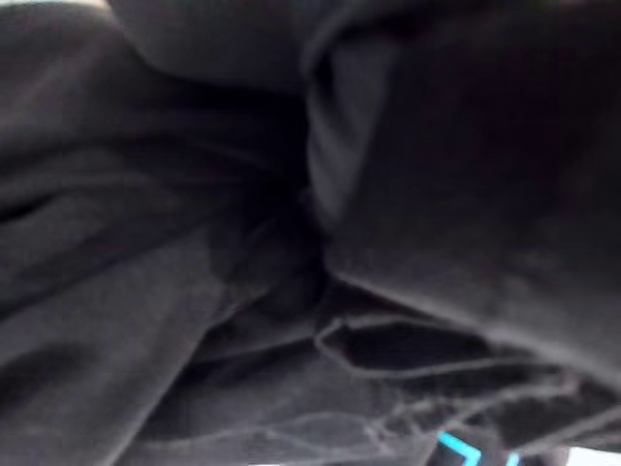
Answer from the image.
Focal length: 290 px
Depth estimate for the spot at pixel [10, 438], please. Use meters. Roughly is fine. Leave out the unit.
0.07
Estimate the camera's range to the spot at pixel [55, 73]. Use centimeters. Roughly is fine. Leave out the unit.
8
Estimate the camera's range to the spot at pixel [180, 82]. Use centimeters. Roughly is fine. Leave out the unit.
9
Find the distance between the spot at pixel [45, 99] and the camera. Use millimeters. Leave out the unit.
79
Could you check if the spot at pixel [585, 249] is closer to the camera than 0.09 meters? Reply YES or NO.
YES
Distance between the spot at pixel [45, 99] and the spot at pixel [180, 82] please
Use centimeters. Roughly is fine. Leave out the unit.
4
